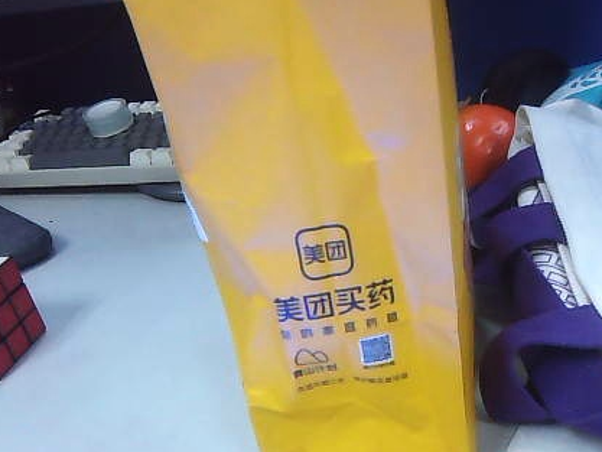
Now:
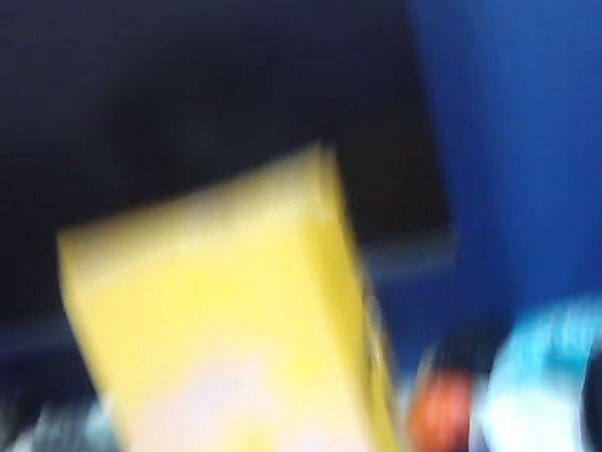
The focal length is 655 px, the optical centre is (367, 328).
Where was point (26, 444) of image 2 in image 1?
[24, 128]
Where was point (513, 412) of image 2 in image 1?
[568, 117]
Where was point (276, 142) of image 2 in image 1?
out of view
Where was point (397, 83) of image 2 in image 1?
out of view
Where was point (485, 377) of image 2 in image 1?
[535, 101]
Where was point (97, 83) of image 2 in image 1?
out of view
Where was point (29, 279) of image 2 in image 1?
out of view
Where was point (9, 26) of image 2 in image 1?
out of view
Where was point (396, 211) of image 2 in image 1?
out of view
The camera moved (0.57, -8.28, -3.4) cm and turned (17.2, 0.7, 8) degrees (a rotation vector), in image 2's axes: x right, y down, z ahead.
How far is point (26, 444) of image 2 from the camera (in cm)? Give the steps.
Same point in image 1: (24, 128)
Lens distortion: small
With the camera's turn undone = (24, 128) rotated by (-17.2, -0.7, -8) degrees = (15, 377)
Disparity in y = 377 − 444 = -67 px
Pixels from centre = 377 − 328 = 49 px
Depth = (focal length × move down − pixels from centre × move ahead) ÷ disparity = (655 × (-8.28) − 49 × (-3.4)) ÷ (-67) = (-5423.4 − (-166.6)) ÷ (-67) = -5256.8 ÷ (-67) = 78.5 cm
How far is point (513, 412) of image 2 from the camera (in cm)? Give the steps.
Same point in image 1: (568, 117)
Lens distortion: small
With the camera's turn undone = (568, 117) rotated by (-17.2, -0.7, -8) degrees = (533, 297)
Disparity in y = 297 − 412 = -115 px
Pixels from centre = 297 − 328 = -31 px
Depth = (focal length × move down − pixels from centre × move ahead) ÷ disparity = (655 × (-8.28) − (-31) × (-3.4)) ÷ (-115) = (-5423.4 − 105.4) ÷ (-115) = -5528.8 ÷ (-115) = 48.1 cm
